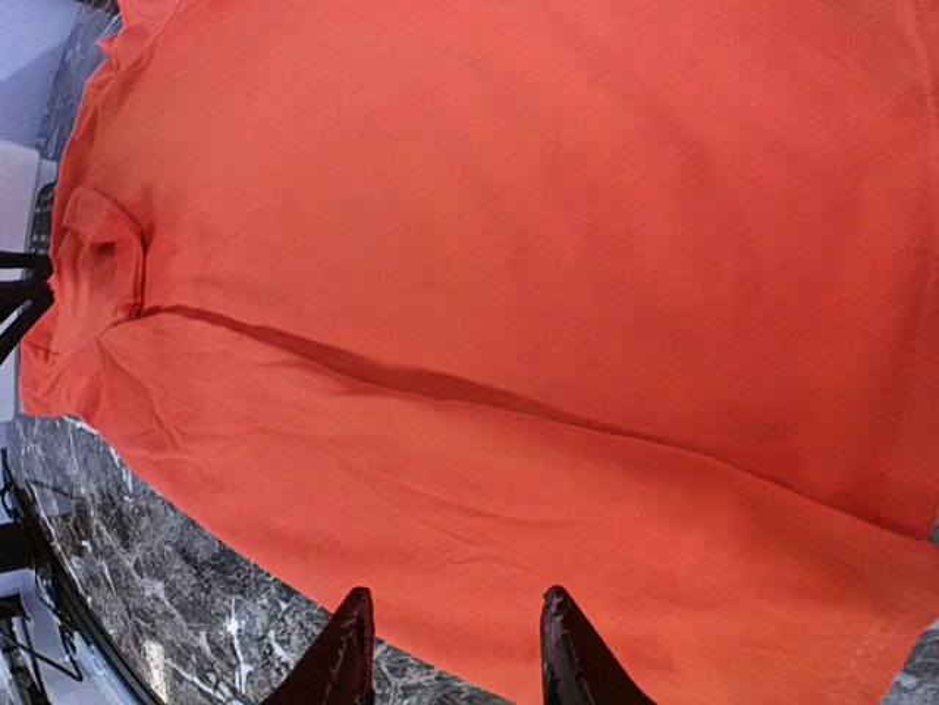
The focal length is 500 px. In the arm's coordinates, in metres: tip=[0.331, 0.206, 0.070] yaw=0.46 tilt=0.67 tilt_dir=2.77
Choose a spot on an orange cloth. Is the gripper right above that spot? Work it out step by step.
Orange cloth: at (474, 304)
Where the gripper would land: (548, 530)
Offset right in the picture ≈ -0.024 m
Offset up in the picture ≈ 0.069 m
Picture right, in the arm's axes = (cos(yaw), sin(yaw)) = (cos(0.46), sin(0.46)) = (0.896, 0.444)
Picture up, in the arm's axes = (-sin(yaw), cos(yaw)) = (-0.444, 0.896)
Move = offset right · picture right + offset up · picture up = -0.024 · (0.896, 0.444) + 0.069 · (-0.444, 0.896) = (-0.052, 0.051) m
Target = tip + move = (0.331, 0.206) + (-0.052, 0.051) = (0.279, 0.257) m
Length of the move = √((-0.052)² + 0.051²) = 0.073 m
Lined up (within 0.02 m)? 0.073 ≥ 0.02, so no
